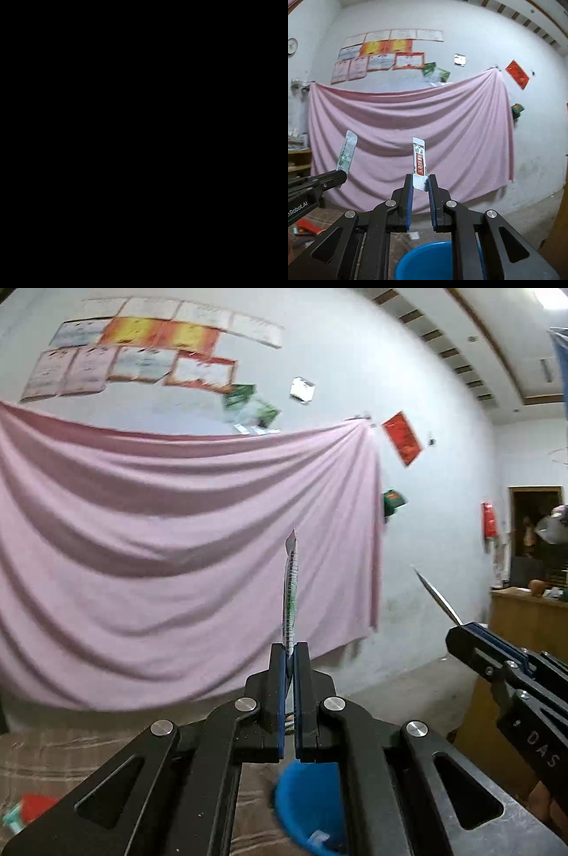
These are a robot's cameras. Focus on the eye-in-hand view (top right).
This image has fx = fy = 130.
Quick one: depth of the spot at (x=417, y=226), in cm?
100.1cm
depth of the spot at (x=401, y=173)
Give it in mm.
952mm
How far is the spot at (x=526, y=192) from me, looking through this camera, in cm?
112.8cm
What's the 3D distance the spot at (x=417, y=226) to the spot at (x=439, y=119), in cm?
94.5cm
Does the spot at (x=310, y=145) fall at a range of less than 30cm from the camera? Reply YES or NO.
NO
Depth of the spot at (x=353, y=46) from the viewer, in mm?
1017mm
